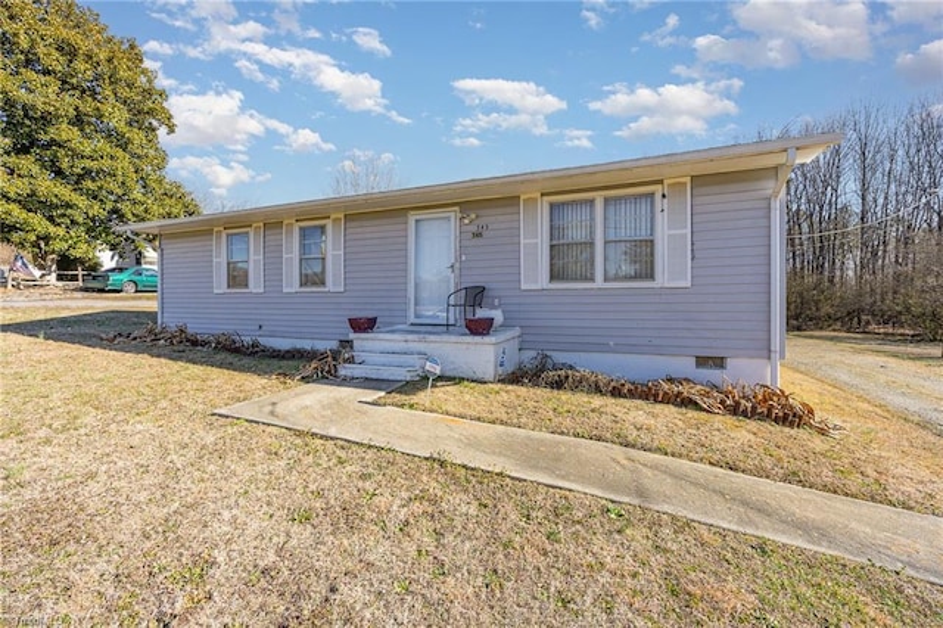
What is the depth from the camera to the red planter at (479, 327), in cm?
587.1
